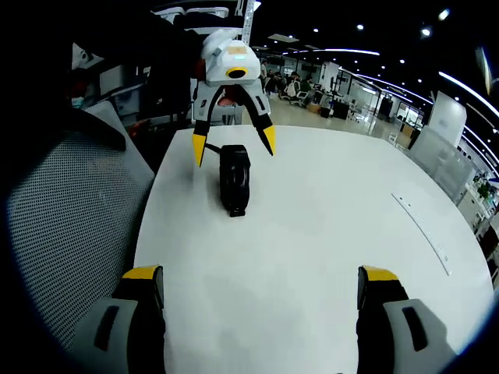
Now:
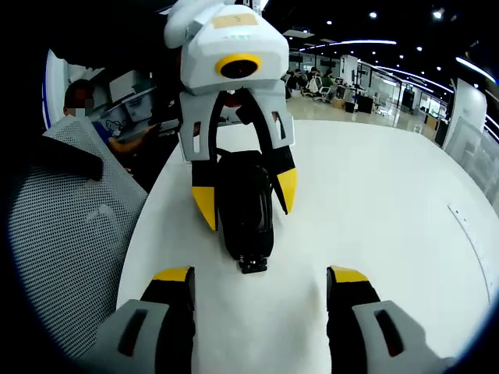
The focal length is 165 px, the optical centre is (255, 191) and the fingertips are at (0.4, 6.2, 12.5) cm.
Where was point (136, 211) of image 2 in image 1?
[146, 186]
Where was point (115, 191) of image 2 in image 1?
[131, 166]
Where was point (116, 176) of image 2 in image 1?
[132, 154]
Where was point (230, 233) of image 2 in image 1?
[223, 186]
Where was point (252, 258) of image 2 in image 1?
[237, 206]
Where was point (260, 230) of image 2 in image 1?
[241, 187]
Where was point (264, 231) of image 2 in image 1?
[244, 187]
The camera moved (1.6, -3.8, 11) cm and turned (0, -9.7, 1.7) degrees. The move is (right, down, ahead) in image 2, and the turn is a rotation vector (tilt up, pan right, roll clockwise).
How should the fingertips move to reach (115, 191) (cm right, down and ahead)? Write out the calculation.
In image 1: (131, 166)
Lens distortion: too large to triangulate
Depth by eye ≈ 18.2 cm
Right of the camera ≈ -21.2 cm
Down from the camera ≈ -0.1 cm
From the fingertips = (right, down, depth) - fingertips = (-21.2, -0.1, 18.2) - (0.4, 6.2, 12.5) = (-21.6, -6.3, 5.7) cm
Would closing now pinch that exact spot? no
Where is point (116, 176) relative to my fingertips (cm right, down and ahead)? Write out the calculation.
In image 1: (132, 154)
Lens distortion: too large to triangulate
Depth by eye ≈ 18.6 cm
Right of the camera ≈ -21.3 cm
Down from the camera ≈ -2.3 cm
From the fingertips = (right, down, depth) - fingertips = (-21.3, -2.3, 18.6) - (0.4, 6.2, 12.5) = (-21.7, -8.5, 6.1) cm
Would closing now pinch that exact spot? no
